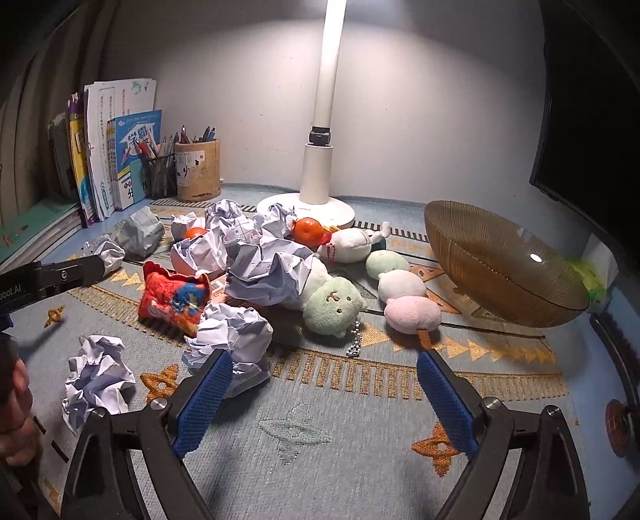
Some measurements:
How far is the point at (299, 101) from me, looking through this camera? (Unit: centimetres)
Roughly 36.9 cm

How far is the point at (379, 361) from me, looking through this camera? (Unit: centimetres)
Roughly 18.6 cm

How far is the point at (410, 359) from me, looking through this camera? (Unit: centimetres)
Roughly 18.9 cm

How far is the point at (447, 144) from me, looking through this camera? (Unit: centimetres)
Roughly 36.5 cm

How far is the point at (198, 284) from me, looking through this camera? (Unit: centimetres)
Roughly 18.2 cm

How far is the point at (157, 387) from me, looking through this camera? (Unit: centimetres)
Roughly 13.9 cm

